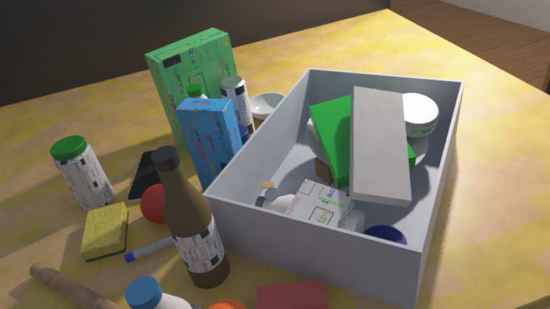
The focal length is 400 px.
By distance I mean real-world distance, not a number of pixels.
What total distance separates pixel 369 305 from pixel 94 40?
3.453 ft

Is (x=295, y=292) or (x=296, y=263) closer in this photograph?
(x=295, y=292)

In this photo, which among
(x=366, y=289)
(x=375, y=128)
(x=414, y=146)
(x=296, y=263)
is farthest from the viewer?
(x=414, y=146)

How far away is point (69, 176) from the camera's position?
703mm

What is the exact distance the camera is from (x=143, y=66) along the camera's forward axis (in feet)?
4.096

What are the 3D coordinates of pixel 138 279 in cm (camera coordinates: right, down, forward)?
(-12.6, 11.6, 37.0)

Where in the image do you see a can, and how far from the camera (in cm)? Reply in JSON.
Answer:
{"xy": [239, 100], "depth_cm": 81.2}

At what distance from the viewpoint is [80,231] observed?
28.44 inches

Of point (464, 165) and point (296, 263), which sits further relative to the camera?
point (464, 165)

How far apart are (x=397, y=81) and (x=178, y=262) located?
51.2 centimetres

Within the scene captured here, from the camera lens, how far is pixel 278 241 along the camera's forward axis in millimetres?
555

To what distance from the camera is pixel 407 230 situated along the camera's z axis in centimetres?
61.5

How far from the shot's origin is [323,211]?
0.573 metres

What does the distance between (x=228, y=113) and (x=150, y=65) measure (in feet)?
0.830

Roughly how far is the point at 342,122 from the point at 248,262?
0.275 meters

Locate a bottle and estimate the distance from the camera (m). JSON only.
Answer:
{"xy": [190, 222], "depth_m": 0.504}

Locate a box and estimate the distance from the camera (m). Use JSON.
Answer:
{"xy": [320, 204], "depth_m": 0.581}

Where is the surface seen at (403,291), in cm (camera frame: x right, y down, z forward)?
(16.0, 17.1, 49.9)

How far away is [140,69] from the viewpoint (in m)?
1.251

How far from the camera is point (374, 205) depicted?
0.666m
